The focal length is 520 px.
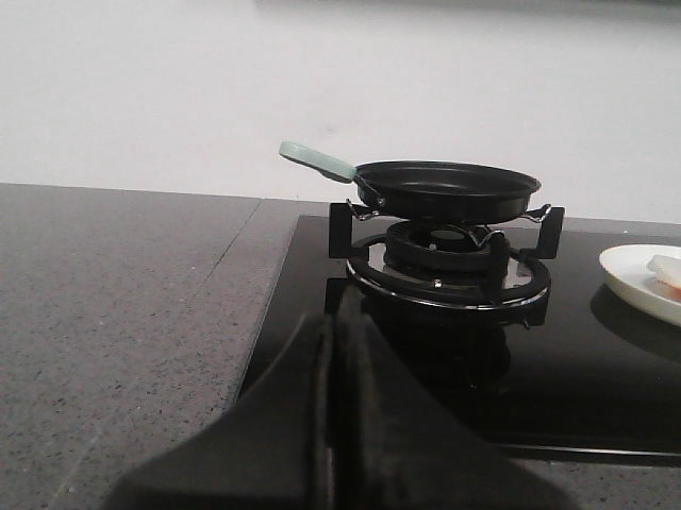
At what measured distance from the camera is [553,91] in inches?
27.39

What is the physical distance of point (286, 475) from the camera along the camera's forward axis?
2.32 inches

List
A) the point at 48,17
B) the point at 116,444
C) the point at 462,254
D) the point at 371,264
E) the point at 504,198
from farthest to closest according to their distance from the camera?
the point at 48,17 → the point at 371,264 → the point at 462,254 → the point at 504,198 → the point at 116,444

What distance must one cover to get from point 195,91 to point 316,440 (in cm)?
69.2

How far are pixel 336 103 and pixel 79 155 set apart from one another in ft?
1.198

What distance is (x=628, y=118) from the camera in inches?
27.77

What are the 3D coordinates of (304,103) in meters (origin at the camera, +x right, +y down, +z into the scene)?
(-0.049, -0.173, 0.705)

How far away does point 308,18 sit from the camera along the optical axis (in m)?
0.671

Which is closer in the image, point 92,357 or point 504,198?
point 92,357

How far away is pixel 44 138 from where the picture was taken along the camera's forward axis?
72.4 centimetres

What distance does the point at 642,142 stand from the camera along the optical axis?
0.715m

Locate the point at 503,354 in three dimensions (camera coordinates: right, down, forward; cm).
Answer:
(10.5, 8.0, 34.0)

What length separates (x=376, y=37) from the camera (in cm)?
67.8

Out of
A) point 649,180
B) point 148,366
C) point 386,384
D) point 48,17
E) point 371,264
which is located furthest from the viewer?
point 649,180

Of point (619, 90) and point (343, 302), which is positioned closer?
point (343, 302)

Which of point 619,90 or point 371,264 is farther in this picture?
point 619,90

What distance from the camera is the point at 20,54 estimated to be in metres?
0.690

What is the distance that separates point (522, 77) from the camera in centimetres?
69.0

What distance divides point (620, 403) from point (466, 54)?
0.508 m

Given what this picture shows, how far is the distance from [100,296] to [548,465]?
1.066ft

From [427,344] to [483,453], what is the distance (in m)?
0.286

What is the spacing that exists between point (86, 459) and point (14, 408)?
62 mm

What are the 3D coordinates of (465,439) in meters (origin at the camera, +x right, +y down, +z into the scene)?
(0.017, 0.028, 0.071)
